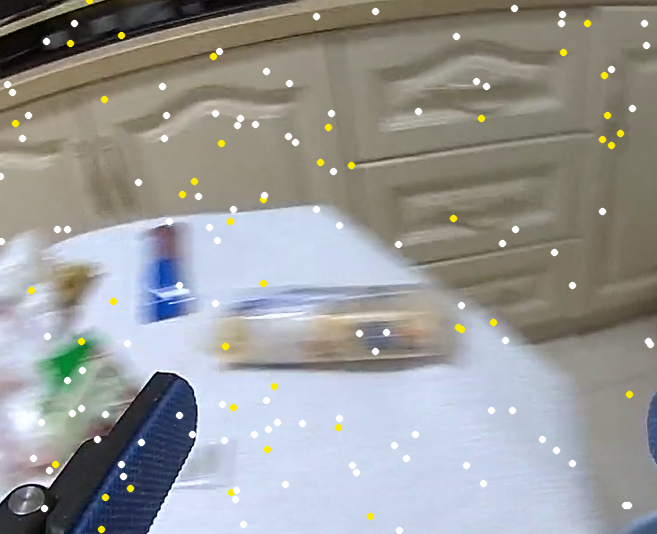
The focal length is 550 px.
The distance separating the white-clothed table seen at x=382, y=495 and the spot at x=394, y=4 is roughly 68 cm.
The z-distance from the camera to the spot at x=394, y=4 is 72 cm.
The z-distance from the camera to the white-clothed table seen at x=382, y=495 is 22 cm.
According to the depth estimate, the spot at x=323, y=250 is 37 cm from the camera.
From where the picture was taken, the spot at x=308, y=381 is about 28 cm away.
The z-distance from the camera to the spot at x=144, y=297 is 36 cm.
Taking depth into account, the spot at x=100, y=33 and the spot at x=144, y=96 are 15 cm apart.
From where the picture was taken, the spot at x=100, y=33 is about 79 cm away.
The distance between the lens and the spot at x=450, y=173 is 89 cm.
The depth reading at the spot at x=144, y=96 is 78 cm.
